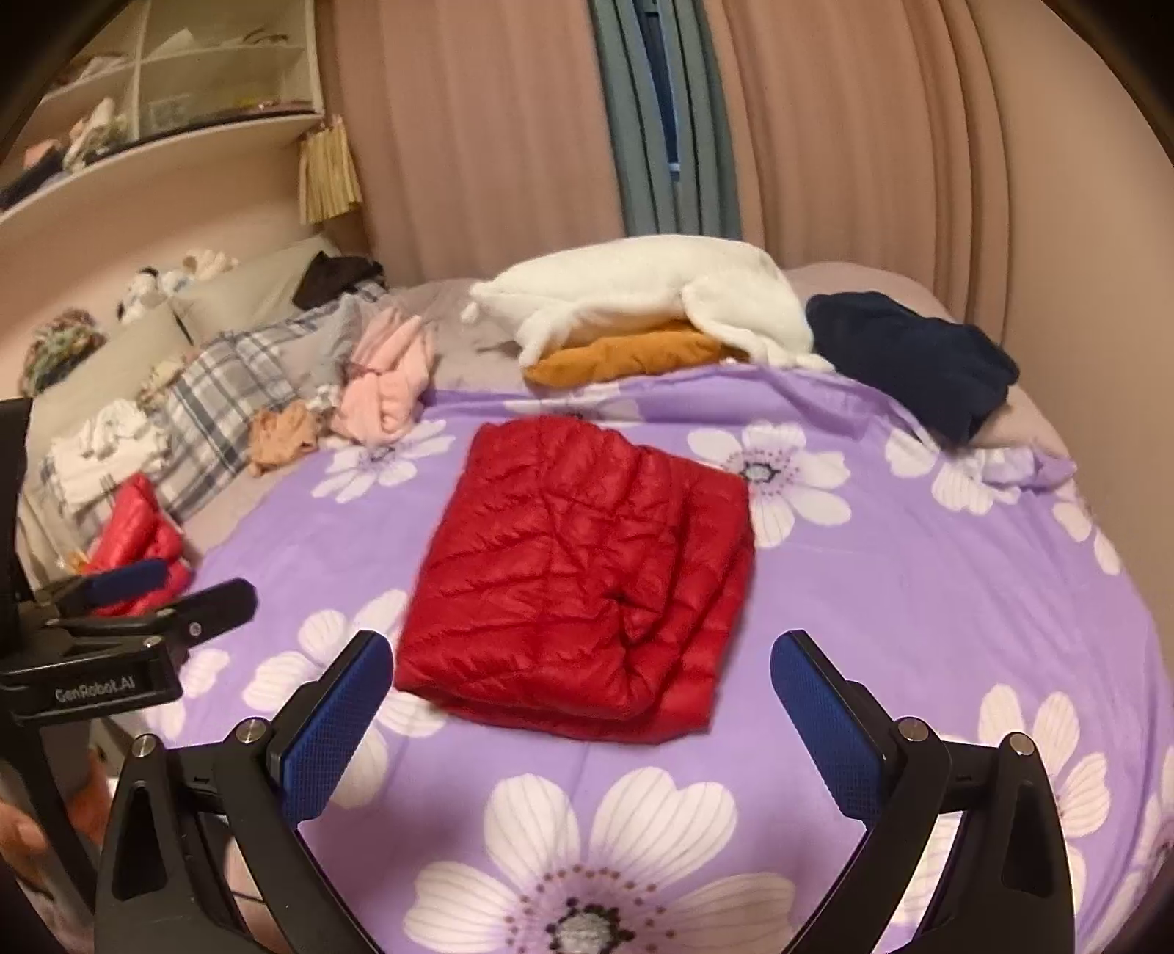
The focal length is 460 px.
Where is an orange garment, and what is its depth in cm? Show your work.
Position in the image: (674, 346)
Edges: (524, 376), (713, 338)
Span in the image = sqrt((713 - 524)^2 + (376 - 338)^2) = 193 px
True span: about 27.2 cm
Distance from the camera = focal length * true span / span in the image = 460 * 27.2 / 193 = 64.8 cm
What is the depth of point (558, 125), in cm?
96.5
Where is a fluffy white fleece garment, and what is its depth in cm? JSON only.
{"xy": [577, 296], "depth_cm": 62.5}
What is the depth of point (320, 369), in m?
0.693
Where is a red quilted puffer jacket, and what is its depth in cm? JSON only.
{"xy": [585, 574], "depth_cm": 28.6}
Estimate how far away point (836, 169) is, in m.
0.835
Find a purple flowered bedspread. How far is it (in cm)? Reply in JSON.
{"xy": [963, 588], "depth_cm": 31.4}
